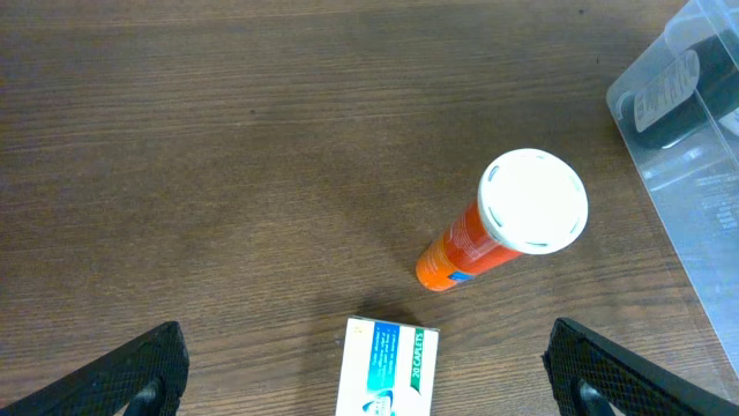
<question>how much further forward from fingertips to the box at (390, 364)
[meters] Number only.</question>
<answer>0.071</answer>
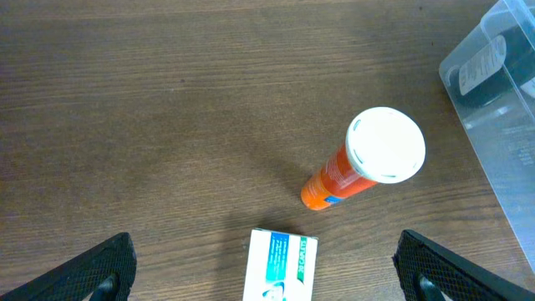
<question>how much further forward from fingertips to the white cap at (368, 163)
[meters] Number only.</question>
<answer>0.029</answer>
